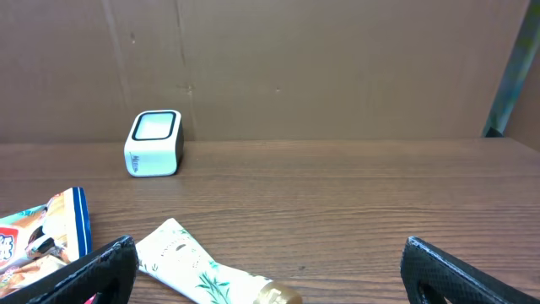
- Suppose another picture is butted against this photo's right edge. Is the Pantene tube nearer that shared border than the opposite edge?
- no
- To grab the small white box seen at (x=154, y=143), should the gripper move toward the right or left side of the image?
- left
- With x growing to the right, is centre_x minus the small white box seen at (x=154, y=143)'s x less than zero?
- no
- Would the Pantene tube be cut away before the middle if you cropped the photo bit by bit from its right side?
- no
